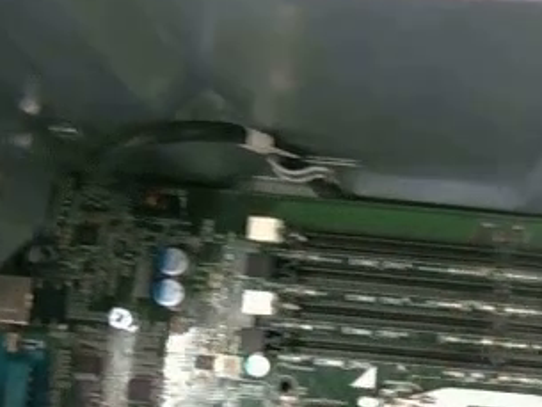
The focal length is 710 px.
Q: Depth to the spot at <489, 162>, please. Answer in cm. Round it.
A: The camera is 17 centimetres from the spot at <489, 162>.
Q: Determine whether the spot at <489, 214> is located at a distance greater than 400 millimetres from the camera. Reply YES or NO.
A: NO
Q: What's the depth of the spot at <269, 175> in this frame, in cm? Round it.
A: Around 20 centimetres.
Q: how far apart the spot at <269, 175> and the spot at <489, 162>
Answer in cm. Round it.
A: The distance is about 6 centimetres.
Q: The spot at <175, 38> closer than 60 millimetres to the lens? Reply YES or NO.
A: NO
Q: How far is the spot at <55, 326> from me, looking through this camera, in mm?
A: It's roughly 212 millimetres from the lens.
